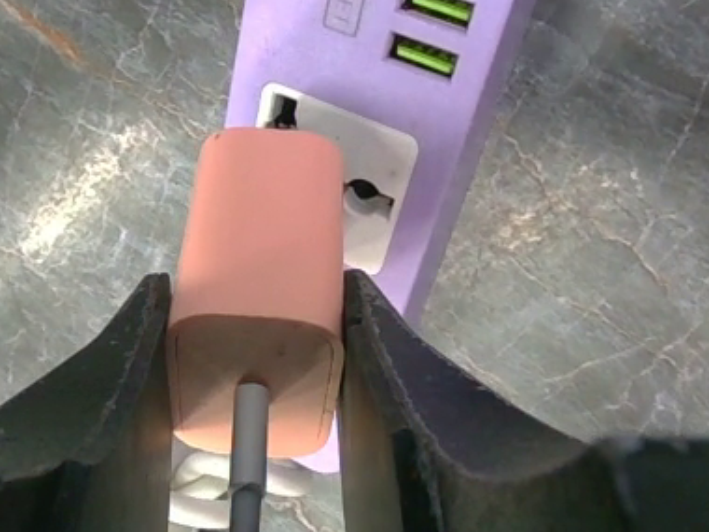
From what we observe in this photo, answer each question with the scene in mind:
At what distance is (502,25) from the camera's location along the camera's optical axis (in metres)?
0.14

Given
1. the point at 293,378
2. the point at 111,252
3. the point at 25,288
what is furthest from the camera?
the point at 25,288

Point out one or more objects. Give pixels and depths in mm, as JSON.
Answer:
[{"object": "salmon-pink plug", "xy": [262, 279], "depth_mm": 121}]

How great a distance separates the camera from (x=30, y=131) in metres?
0.23

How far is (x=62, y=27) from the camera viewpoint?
8.16 inches

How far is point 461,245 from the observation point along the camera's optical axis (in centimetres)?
19.6

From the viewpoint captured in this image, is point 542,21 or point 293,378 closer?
point 293,378

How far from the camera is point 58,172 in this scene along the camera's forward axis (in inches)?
9.23

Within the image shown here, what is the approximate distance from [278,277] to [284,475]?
0.15m

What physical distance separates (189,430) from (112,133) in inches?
4.47

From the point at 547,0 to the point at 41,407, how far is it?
12.5 cm

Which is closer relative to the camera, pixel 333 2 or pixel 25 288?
pixel 333 2

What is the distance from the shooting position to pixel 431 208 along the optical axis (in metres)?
0.16

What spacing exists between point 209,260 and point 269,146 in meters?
0.03

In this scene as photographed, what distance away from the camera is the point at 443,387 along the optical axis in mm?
94

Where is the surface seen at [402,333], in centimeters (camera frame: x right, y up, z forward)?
(0.6, -0.9, 11.2)

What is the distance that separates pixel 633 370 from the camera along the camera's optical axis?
0.20 meters

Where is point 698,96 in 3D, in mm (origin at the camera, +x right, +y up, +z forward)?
(66, 33, 160)
